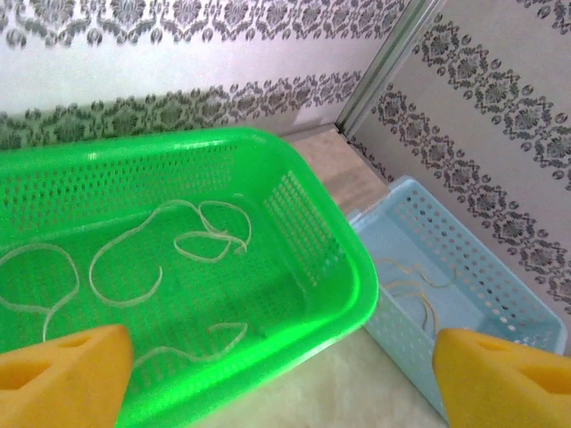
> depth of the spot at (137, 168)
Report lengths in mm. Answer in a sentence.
The picture puts the spot at (137, 168) at a depth of 375 millimetres.
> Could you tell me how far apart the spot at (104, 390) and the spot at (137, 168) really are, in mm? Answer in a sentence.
The Euclidean distance from the spot at (104, 390) to the spot at (137, 168) measures 326 millimetres.
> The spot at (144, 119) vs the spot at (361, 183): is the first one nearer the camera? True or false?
true
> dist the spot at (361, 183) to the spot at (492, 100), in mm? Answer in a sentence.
Going straight from the spot at (361, 183) to the spot at (492, 100) covers 236 millimetres.
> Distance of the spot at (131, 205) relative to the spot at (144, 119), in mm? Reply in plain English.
Straight-line distance, the spot at (144, 119) to the spot at (131, 205): 107 millimetres.
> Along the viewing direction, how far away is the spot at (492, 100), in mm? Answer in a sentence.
Measured from the camera, the spot at (492, 100) is 538 millimetres away.
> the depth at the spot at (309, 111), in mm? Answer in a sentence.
The camera's distance to the spot at (309, 111) comes out to 644 millimetres.
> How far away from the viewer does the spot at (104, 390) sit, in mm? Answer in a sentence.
Looking through the camera, the spot at (104, 390) is about 83 millimetres away.
